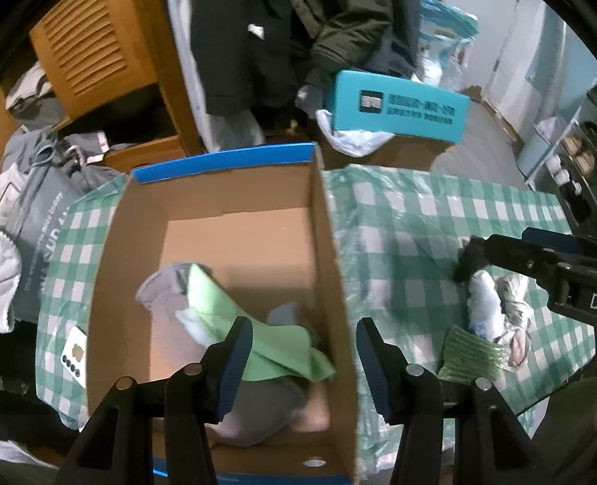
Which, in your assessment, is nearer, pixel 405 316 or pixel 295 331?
pixel 295 331

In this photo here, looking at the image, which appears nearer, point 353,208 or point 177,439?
point 177,439

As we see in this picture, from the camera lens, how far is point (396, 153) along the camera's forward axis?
0.559 metres

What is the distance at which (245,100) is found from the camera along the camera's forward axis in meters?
0.476

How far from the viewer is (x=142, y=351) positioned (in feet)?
0.743

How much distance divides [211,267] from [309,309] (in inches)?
5.32

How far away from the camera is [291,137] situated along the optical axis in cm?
74.6

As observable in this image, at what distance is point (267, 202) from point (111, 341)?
0.824ft

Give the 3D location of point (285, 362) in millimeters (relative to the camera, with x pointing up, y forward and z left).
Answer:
(-100, 188, 11)

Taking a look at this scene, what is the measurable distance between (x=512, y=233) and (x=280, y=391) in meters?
0.456

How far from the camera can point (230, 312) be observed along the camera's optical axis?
23.1cm

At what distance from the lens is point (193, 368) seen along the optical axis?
72mm

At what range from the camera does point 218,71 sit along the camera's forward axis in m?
0.407

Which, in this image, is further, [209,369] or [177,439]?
[209,369]

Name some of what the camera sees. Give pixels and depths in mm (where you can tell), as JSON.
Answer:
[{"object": "teal carton", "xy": [397, 105], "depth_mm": 440}, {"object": "light green cloth", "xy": [231, 320]}, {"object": "wooden wardrobe", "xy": [91, 53]}, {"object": "grey garment", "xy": [257, 408], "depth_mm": 195}, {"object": "shelf", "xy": [580, 149]}, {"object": "phone", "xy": [75, 355]}]

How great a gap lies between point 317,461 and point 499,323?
0.266 meters

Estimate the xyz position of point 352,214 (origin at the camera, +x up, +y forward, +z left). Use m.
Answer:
(0.036, 0.308, -0.069)

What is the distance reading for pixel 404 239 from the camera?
30.5cm
